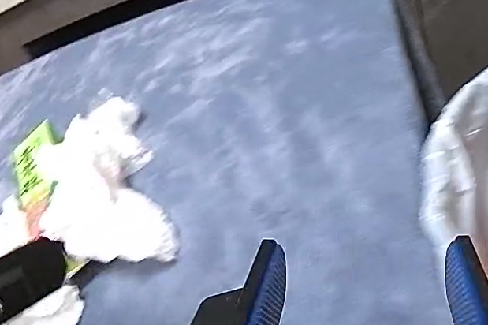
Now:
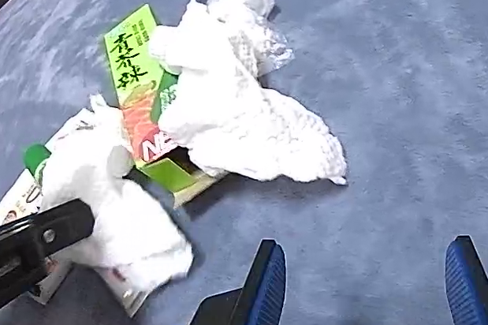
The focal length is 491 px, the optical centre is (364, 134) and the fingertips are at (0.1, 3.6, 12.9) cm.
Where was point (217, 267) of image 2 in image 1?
out of view
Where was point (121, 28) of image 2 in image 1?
[27, 141]
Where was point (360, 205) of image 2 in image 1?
[184, 276]
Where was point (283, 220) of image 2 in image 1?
[134, 291]
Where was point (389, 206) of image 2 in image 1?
[204, 276]
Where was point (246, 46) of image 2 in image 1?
[109, 155]
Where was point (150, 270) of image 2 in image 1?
out of view
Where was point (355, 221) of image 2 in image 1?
[180, 288]
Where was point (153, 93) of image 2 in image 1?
[44, 198]
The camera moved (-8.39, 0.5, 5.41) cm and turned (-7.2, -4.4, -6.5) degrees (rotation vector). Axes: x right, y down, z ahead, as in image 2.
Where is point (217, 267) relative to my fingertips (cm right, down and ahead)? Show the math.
In image 1: out of view, so can't triangulate
Depth by eye: about 20.2 cm
Right of the camera: about -6.5 cm
Down from the camera: about 5.8 cm
Offset = (right, down, depth) - fingertips = (-6.5, 5.8, 20.2) - (0.1, 3.6, 12.9) = (-6.6, 2.2, 7.3) cm
If I closed now, would that point be between the fingertips? no
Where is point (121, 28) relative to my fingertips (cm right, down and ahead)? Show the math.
In image 1: (27, 141)
Lens distortion: too large to triangulate
Depth by eye: about 29.8 cm
Right of the camera: about -16.5 cm
Down from the camera: about -7.1 cm
Offset = (right, down, depth) - fingertips = (-16.5, -7.1, 29.8) - (0.1, 3.6, 12.9) = (-16.6, -10.7, 16.9) cm
If I closed now, would that point be between the fingertips? no
